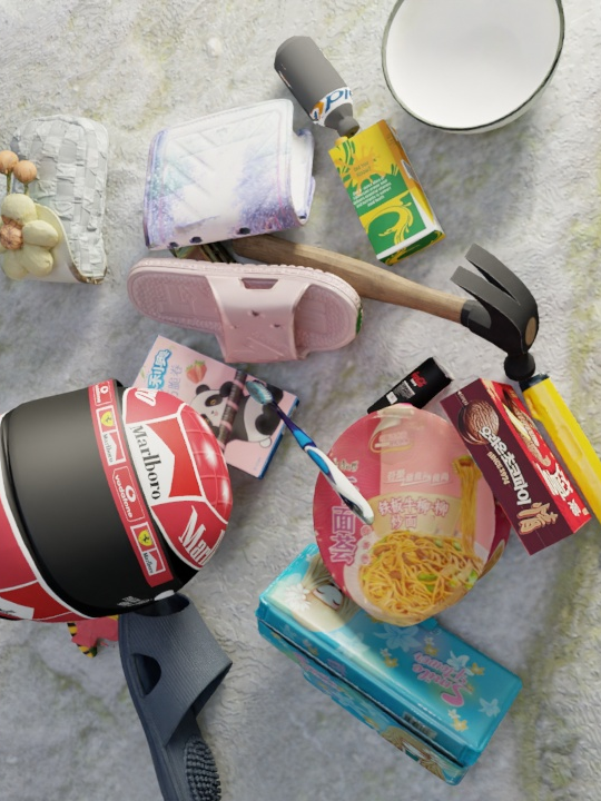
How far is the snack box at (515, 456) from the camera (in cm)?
83.0
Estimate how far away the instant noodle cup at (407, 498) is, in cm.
88.5
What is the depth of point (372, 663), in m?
0.885
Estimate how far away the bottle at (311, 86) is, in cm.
96.5
